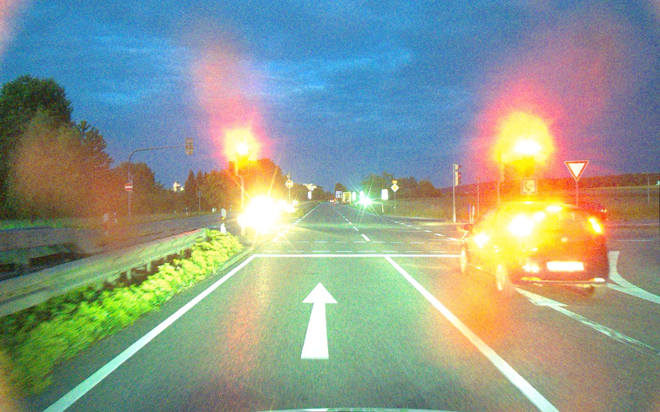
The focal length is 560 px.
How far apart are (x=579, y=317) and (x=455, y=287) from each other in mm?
2697

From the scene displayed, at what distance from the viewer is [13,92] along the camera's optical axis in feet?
146

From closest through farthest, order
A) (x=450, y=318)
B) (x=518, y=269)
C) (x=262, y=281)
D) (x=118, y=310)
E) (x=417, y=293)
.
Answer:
(x=118, y=310) < (x=450, y=318) < (x=518, y=269) < (x=417, y=293) < (x=262, y=281)

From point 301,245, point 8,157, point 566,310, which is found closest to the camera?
point 566,310

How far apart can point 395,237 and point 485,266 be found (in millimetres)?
12872

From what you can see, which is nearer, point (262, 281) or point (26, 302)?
point (26, 302)

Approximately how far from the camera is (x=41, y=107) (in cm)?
4576

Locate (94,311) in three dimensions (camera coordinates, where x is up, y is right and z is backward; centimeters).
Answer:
(-107, -250, -574)

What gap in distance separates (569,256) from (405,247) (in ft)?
31.4

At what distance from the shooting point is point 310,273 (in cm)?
1137

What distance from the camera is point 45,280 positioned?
219 inches

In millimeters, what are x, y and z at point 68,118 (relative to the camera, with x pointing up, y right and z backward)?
(7091, -23500, -48785)

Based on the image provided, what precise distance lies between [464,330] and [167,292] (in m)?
4.21

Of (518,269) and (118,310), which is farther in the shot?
(518,269)

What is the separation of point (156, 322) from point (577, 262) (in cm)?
609

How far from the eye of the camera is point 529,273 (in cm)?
855

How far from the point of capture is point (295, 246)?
18.0m

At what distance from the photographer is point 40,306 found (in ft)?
18.6

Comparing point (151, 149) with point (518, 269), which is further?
point (151, 149)

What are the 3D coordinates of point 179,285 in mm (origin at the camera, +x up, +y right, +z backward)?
(-1285, -2528, -8988)

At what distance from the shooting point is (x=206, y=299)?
26.9 ft

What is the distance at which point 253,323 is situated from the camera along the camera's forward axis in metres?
6.73

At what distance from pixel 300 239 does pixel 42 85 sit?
3539cm
